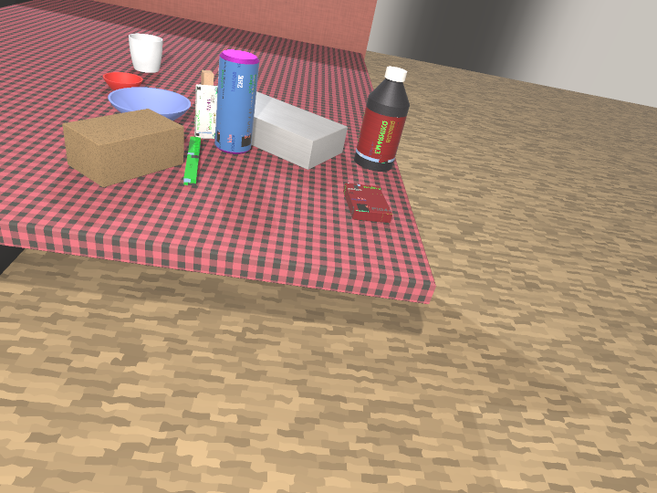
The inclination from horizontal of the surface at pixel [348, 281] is 90 degrees.
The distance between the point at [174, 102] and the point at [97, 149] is 10.4 inches.
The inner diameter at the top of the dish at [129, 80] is 2.3 inches.
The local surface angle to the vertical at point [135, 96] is 43 degrees.
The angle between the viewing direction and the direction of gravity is 57 degrees.
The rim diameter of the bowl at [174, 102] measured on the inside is 4.4 inches.
